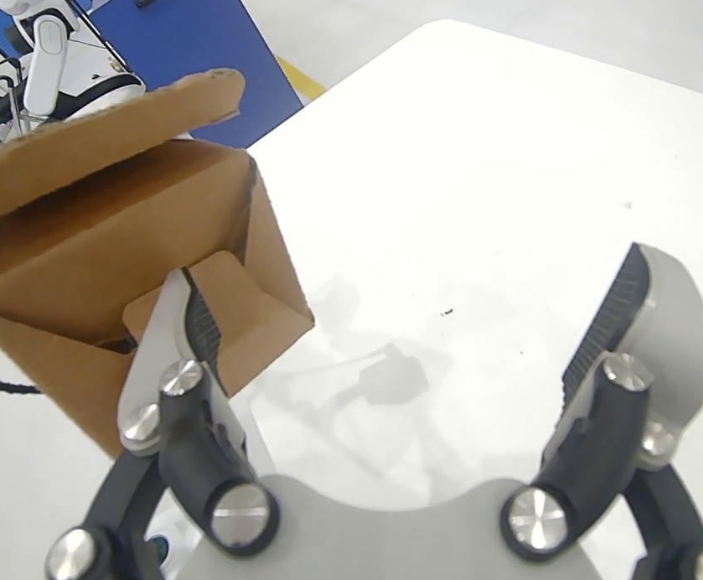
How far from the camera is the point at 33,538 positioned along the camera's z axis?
4.573 feet

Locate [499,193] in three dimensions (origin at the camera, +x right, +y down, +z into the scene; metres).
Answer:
(0.172, -0.109, 0.433)

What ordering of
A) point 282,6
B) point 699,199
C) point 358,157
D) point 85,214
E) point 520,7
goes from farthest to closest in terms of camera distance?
point 282,6, point 520,7, point 358,157, point 699,199, point 85,214

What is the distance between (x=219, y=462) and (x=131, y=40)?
1.478 meters

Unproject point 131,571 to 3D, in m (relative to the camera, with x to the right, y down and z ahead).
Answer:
(-0.039, 0.050, 0.076)

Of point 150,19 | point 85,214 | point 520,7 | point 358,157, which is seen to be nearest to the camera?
point 85,214

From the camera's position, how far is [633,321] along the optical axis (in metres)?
0.077

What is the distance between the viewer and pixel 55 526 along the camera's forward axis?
1385 mm

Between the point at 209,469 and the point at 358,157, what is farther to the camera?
the point at 358,157

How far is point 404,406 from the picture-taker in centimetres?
36.1

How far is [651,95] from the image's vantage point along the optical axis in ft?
1.377

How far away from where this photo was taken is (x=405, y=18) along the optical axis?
2.053m

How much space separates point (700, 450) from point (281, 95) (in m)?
1.597

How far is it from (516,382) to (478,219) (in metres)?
0.181

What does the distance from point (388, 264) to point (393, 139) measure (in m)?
0.213

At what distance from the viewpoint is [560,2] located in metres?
1.627

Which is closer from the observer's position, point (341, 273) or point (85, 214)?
point (85, 214)

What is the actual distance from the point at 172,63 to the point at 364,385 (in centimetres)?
132.5

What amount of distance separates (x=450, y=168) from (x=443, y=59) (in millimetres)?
256

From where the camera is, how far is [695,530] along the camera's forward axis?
70mm

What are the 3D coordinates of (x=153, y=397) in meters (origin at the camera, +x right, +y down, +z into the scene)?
(-0.042, 0.023, 0.090)

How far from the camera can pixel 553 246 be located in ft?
1.240

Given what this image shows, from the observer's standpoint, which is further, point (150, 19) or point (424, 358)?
point (150, 19)
